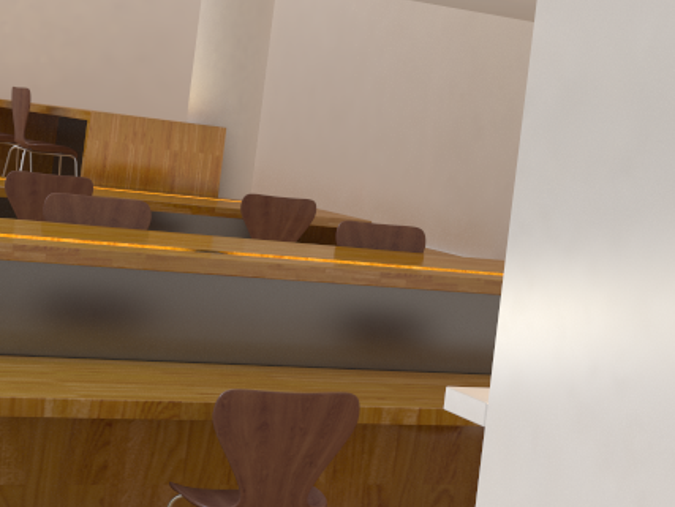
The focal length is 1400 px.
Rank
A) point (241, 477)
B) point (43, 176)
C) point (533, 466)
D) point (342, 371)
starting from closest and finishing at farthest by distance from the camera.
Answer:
point (533, 466) < point (241, 477) < point (342, 371) < point (43, 176)

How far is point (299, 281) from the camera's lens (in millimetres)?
4307

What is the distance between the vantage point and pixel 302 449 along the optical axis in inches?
137

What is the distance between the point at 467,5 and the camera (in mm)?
2208

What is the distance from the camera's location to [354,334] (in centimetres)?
442

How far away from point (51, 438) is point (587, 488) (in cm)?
329

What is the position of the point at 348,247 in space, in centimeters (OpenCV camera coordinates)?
(4, -3, 532)

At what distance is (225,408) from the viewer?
337cm

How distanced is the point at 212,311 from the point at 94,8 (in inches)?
280

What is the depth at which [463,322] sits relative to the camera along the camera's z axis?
460 centimetres

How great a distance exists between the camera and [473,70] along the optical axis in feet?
28.4

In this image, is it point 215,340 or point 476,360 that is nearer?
point 215,340

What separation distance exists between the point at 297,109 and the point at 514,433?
32.9 ft

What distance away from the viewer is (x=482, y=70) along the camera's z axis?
8.57m

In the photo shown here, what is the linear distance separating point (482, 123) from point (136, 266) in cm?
479

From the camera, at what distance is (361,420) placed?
3844mm

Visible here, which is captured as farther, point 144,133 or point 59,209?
point 144,133

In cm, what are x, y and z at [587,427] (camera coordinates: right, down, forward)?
(15, 10, 84)

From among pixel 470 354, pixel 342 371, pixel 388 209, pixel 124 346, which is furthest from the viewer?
pixel 388 209

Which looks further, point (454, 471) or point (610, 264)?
point (454, 471)

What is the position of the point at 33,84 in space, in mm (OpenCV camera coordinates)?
(-2334, -1298, 10679)

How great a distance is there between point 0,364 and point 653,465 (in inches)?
125

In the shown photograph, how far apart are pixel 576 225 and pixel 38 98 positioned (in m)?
10.2
